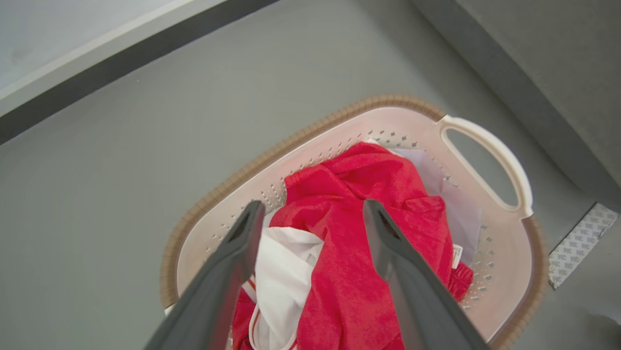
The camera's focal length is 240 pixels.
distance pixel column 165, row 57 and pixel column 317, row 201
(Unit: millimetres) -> 377 millimetres
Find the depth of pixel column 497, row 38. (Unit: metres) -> 0.308 metres
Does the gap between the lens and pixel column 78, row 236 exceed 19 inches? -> no
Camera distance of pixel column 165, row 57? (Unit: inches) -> 16.4 inches
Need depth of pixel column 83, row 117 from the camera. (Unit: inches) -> 14.7 inches
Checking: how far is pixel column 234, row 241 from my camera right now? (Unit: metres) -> 0.083 metres
